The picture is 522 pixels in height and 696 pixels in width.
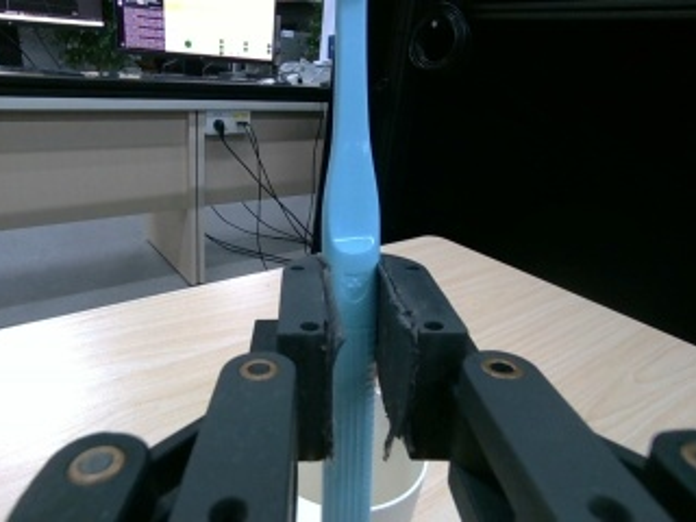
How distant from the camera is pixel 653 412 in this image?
0.403 m

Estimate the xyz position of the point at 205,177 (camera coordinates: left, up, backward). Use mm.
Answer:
(503, 295, -1628)

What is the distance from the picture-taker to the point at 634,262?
3.395 feet

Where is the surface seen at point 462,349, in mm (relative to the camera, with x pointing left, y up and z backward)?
(-18, -14, -75)

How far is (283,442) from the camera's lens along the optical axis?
5.5 centimetres

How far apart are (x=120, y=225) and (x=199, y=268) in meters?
0.710

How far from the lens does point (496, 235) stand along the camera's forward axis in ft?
4.255

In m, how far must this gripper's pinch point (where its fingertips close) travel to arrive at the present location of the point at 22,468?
0.278

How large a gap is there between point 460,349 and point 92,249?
2.135 metres

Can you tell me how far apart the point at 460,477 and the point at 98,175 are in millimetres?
1574

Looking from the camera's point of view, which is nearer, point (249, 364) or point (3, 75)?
point (249, 364)

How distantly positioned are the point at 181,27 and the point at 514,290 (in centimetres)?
158.4

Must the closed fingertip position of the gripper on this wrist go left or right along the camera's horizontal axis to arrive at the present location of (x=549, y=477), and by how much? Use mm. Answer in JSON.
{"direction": "right", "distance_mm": 20}

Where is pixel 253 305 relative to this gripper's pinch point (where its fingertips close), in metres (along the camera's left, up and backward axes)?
(0.100, -0.039, -0.370)

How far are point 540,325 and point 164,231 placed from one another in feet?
5.451

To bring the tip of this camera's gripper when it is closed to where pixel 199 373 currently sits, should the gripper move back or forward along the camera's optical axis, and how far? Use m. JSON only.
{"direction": "forward", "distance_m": 0.260}

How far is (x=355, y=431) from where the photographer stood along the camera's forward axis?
0.311 feet

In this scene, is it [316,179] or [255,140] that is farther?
[316,179]

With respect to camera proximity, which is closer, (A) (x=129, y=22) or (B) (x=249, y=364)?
(B) (x=249, y=364)

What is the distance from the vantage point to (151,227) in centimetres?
198.3

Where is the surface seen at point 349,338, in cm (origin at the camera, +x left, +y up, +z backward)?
(0.0, -1.5, -9.2)

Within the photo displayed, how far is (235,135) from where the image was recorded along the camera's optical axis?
1.618 metres

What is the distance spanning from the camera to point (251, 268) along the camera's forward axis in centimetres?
187.0

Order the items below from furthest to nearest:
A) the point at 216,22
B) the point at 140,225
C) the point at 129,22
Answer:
the point at 140,225 → the point at 216,22 → the point at 129,22

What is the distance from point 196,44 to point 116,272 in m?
0.906

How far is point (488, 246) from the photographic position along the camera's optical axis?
132.8cm

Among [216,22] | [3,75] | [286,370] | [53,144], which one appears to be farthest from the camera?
[216,22]
